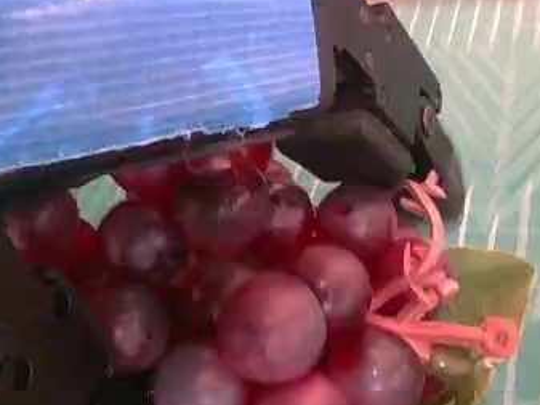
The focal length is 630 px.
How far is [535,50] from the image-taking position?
0.904 feet

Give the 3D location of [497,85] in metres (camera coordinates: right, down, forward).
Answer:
(0.097, -0.050, 0.265)

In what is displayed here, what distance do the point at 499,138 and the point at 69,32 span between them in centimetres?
21.3

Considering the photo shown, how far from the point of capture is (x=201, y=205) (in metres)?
0.118

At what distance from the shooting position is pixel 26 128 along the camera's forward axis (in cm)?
5.6

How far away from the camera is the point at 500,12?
0.305m

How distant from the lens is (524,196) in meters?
0.217

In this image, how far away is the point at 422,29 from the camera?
313 mm

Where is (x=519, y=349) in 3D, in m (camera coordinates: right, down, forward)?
(0.073, 0.043, 0.175)

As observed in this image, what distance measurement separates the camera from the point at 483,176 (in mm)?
229

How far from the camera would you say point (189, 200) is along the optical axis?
118 mm
